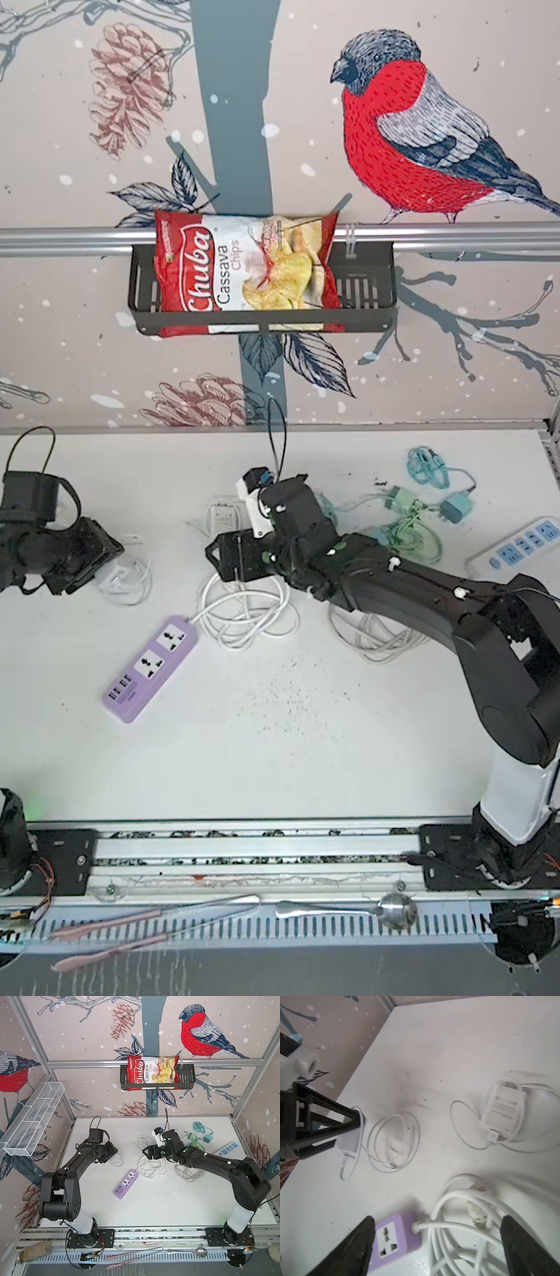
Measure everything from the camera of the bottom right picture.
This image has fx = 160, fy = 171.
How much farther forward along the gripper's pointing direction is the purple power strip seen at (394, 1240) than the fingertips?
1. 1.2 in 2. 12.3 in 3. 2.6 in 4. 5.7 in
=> 3
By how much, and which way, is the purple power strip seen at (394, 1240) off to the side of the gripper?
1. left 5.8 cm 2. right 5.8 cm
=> 1
